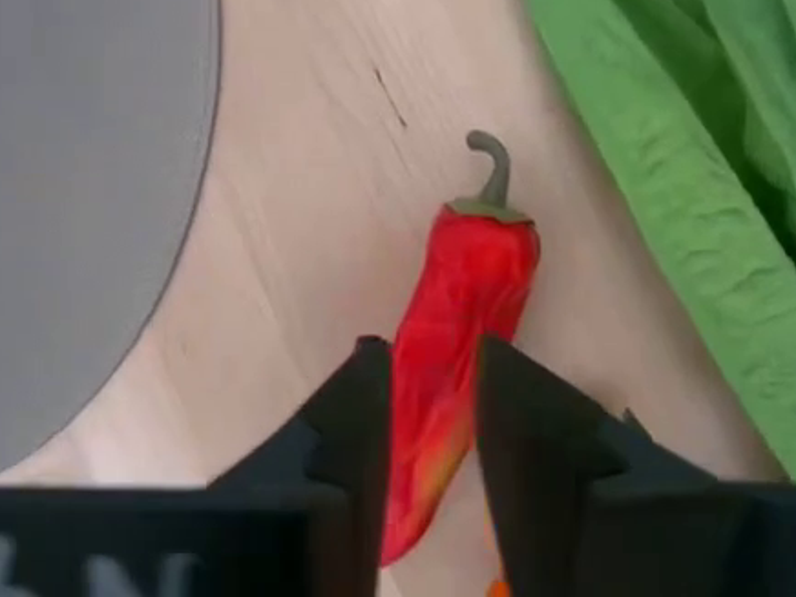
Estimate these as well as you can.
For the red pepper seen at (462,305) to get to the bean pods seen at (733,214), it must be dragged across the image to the right.
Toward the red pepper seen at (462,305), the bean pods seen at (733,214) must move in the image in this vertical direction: down.
